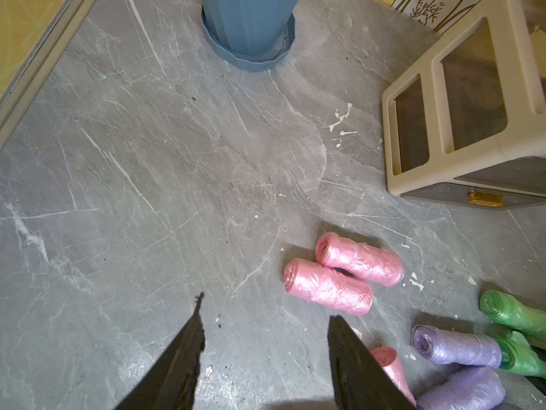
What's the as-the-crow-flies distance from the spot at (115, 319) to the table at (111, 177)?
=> 140 mm
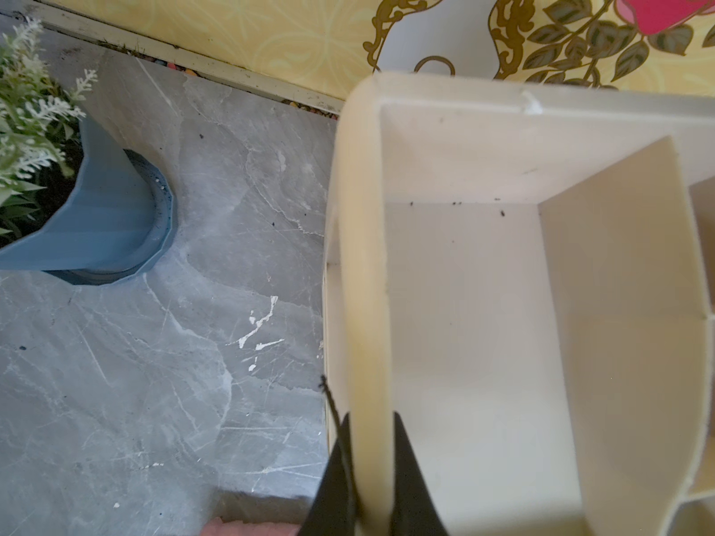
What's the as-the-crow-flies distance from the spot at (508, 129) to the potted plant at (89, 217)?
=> 271 mm
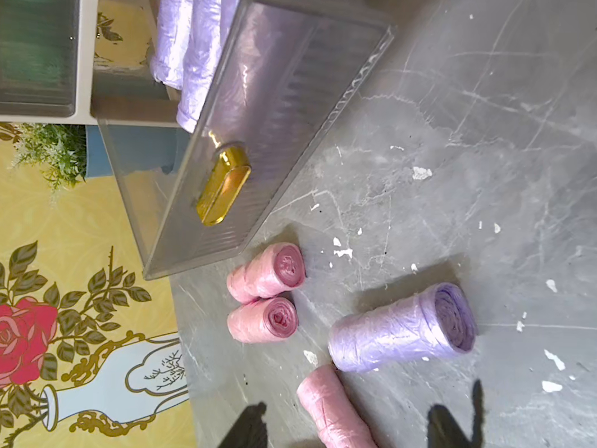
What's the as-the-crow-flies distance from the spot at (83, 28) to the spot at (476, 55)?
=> 218 mm
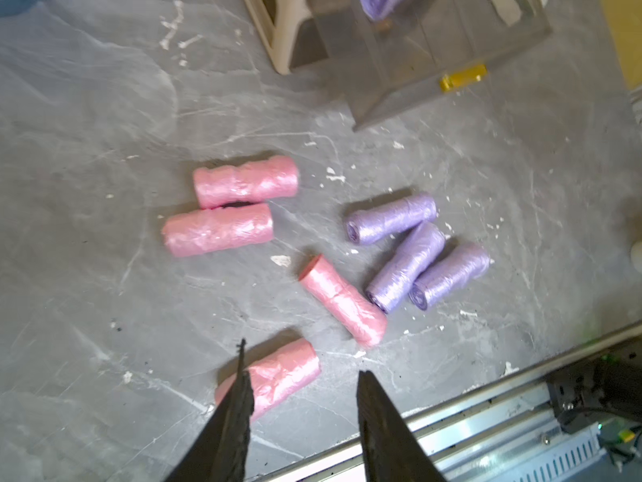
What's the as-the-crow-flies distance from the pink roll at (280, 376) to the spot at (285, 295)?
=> 75 mm
